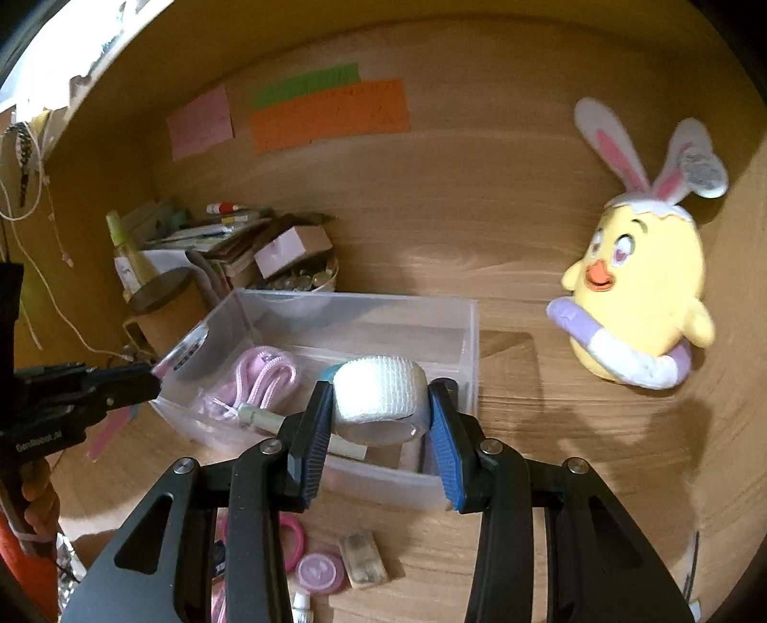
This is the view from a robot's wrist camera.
* **the white gauze roll at pixel 380,398 real width:** 35mm.
